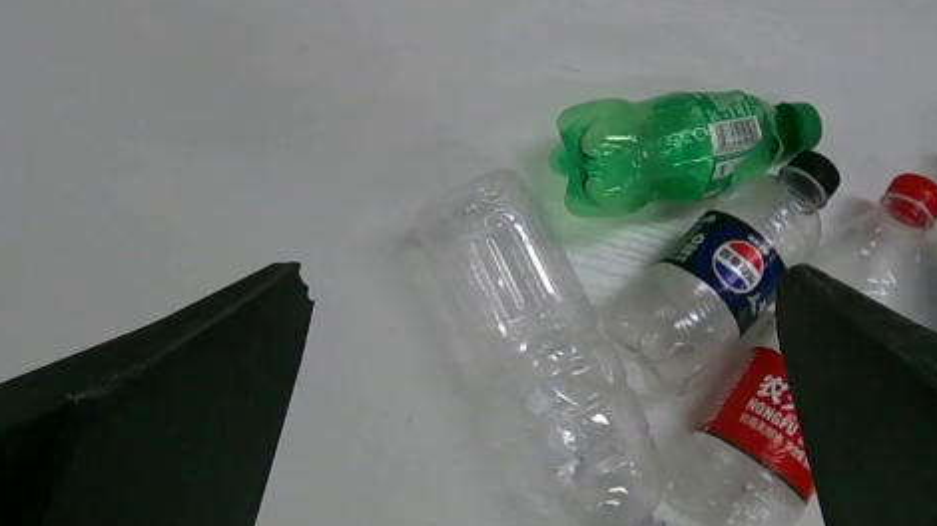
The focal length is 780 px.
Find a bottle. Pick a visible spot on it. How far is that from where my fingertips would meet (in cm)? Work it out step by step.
Where the fingertips would meet: pixel (539, 279), depth ≈ 14.9 cm
Bottle: pixel (561, 417), depth ≈ 40.3 cm
Forward = object depth - fingertip depth = 40.3 - 14.9 = 25.4 cm
Right of the fingertips ≈ 0.1 cm
Down from the fingertips ≈ 9.9 cm
Total distance = √(forward² + right² + down²) = √(25.4² + 0.1² + 9.9²) = 27.3 cm
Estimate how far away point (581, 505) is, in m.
0.391
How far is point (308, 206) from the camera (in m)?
0.407
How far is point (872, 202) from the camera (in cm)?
47.2
